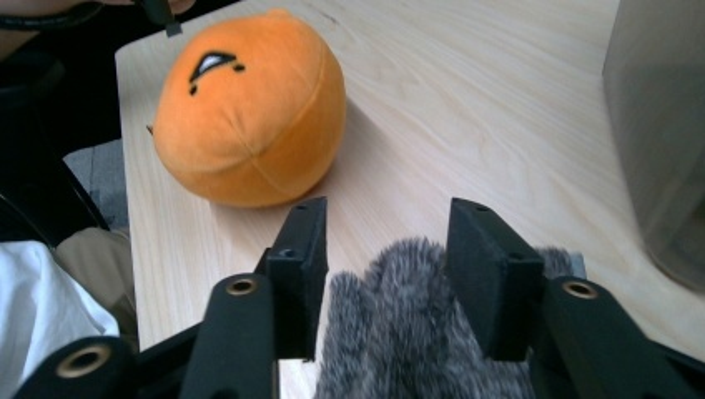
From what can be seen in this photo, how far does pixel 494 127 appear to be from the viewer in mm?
264

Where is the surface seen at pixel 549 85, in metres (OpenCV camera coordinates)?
(0.156, -0.090, 0.284)

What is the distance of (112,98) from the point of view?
1.154m

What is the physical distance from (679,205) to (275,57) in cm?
20.4

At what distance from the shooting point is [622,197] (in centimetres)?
20.6

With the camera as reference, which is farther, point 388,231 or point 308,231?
point 388,231

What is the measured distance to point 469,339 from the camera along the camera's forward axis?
0.146 m

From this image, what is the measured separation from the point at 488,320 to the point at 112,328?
336 mm

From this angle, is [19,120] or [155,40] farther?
[155,40]

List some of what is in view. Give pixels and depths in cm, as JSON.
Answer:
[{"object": "plush", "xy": [250, 117], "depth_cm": 18.1}, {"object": "cloth", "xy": [399, 325], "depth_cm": 14.8}]

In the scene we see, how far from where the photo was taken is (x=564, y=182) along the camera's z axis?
220 millimetres

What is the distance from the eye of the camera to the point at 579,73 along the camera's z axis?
0.942ft

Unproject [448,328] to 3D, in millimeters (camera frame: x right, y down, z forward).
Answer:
(39, 53, 149)

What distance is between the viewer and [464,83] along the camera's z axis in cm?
30.6

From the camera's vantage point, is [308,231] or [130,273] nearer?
[308,231]

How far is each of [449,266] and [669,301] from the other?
13.1 centimetres

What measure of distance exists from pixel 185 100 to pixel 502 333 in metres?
0.183

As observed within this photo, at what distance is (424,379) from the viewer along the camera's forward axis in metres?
0.139
